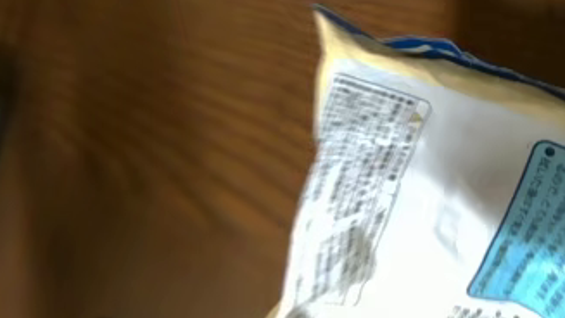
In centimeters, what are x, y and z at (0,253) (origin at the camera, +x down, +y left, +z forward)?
(6.7, 19.6, 44.1)

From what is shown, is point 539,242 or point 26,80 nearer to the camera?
point 539,242

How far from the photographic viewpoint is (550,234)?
0.448ft

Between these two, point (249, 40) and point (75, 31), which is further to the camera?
point (75, 31)

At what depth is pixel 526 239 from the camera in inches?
5.51

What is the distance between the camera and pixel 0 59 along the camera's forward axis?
501 mm

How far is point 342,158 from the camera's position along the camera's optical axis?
0.550 feet

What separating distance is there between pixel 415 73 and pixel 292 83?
147 millimetres

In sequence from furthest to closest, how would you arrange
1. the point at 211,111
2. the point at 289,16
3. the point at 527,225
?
1. the point at 211,111
2. the point at 289,16
3. the point at 527,225

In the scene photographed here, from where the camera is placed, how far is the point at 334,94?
164mm

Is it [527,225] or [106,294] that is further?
[106,294]

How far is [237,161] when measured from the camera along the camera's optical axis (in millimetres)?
304

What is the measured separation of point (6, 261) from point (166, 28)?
0.675 feet

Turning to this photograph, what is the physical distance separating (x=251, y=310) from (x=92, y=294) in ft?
0.422

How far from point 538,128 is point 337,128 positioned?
59mm

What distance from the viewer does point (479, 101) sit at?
13.8cm

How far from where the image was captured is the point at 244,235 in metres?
0.292

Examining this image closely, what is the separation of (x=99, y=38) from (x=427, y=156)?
32.1 centimetres

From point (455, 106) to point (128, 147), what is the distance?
265 millimetres

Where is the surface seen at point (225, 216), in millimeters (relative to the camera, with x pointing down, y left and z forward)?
(30, 28, 303)

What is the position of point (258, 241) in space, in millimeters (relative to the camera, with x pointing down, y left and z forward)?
(41, 10, 285)

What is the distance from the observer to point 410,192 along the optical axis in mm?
156

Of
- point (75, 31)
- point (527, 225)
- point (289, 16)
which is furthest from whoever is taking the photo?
point (75, 31)
